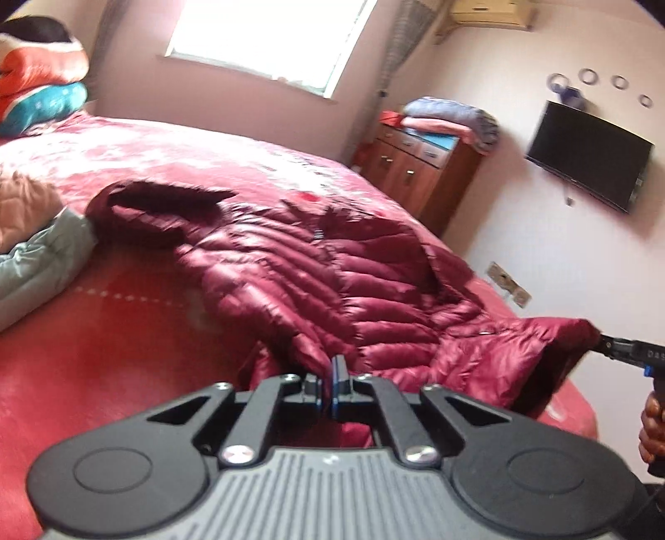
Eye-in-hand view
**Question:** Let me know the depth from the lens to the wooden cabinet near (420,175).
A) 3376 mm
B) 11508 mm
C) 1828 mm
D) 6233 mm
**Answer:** C

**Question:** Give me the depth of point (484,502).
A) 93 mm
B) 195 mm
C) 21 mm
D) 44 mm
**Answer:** D

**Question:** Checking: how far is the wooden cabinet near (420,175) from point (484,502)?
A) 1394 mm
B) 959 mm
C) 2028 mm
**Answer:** C

